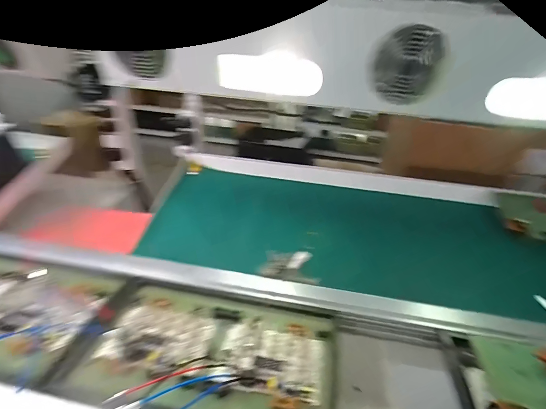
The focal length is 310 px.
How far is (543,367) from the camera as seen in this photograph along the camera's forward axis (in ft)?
1.164

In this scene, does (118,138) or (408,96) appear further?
(118,138)

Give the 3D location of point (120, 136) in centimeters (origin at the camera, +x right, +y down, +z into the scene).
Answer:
(-45.8, -20.6, 96.4)

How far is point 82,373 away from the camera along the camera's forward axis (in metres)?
0.391

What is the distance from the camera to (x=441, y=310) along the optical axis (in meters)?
0.501

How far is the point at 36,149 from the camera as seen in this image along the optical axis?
2.664 feet

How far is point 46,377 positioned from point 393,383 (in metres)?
0.481

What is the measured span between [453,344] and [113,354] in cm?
47.2

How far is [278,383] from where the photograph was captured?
38.0 cm

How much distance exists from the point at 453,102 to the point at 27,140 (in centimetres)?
127.0

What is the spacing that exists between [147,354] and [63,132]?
223.2cm

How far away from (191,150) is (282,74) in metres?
0.442

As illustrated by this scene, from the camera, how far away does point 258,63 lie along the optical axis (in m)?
0.560

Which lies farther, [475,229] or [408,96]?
[475,229]

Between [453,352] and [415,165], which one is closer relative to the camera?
[453,352]

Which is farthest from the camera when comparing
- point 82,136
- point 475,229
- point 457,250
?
point 82,136

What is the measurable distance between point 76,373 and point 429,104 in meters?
1.285

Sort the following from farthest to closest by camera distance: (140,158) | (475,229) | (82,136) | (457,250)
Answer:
(82,136)
(140,158)
(457,250)
(475,229)

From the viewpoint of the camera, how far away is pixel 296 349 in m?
0.432

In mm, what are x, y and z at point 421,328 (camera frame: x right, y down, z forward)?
(232, 193, 466)

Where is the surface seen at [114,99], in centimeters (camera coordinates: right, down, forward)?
(-44.8, -29.6, 90.6)

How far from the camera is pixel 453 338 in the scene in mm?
442

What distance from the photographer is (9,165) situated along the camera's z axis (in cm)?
74.0
